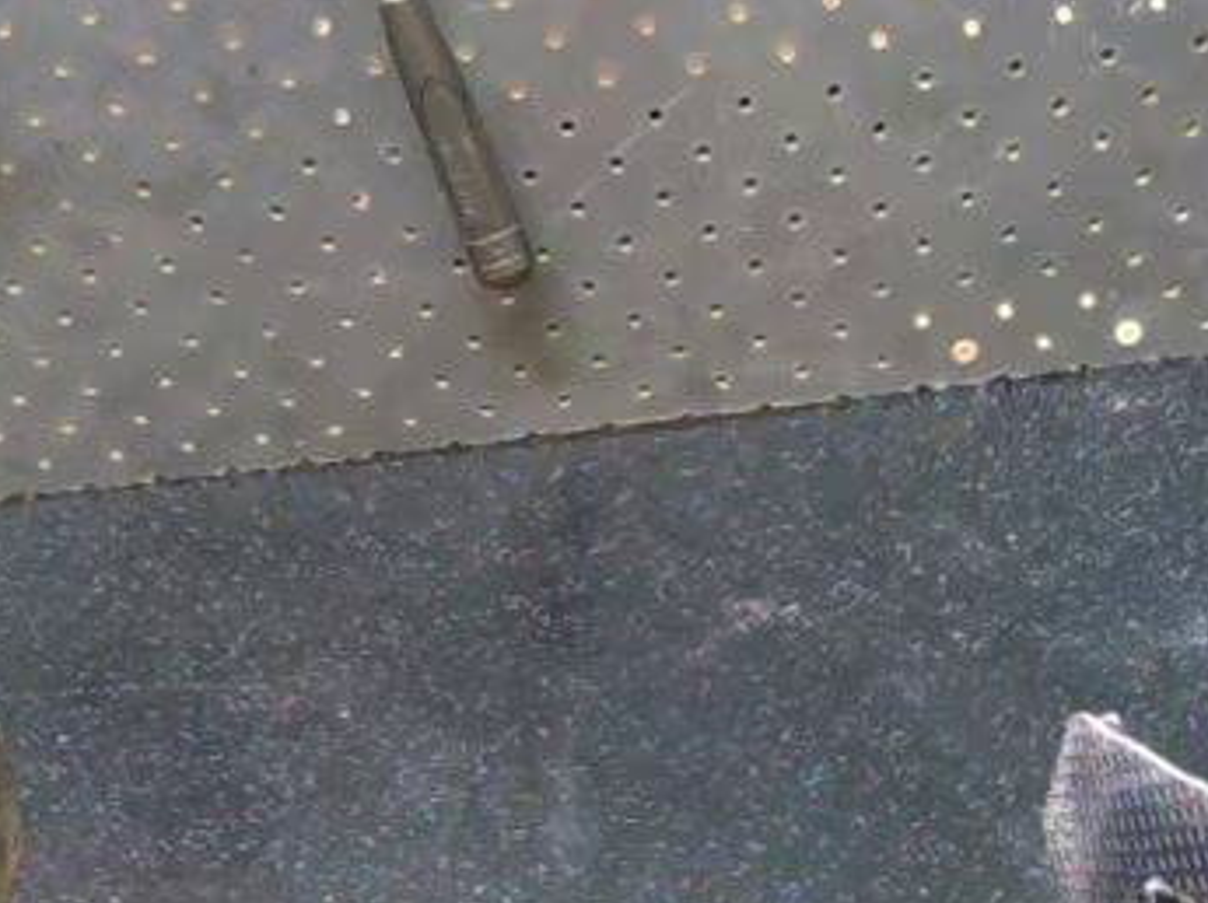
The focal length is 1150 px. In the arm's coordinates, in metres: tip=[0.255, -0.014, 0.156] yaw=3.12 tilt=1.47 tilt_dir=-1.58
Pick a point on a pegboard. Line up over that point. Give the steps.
Pegboard: pixel (1020, 61)
Where the gripper would land: below the image
Error right in the image: about 0.128 m
Error up in the image: about 0.260 m
Image right, in the arm's axes = (cos(yaw), sin(yaw)) = (cos(3.12), sin(3.12)) = (-1.000, 0.022)
Image up, in the arm's axes = (-sin(yaw), cos(yaw)) = (-0.022, -1.000)
Move = error right * image right + error up * image up = 0.128 * (-1.000, 0.022) + 0.260 * (-0.022, -1.000) = (-0.134, -0.257) m
Goal = tip + move = (0.255, -0.014) + (-0.134, -0.257) = (0.121, -0.271) m
Distance to move = sqrt((-0.134)^2 + (-0.257)^2) = 0.290 m
Lined up before the move (within 0.02 m)? 0.290 >= 0.02, so no
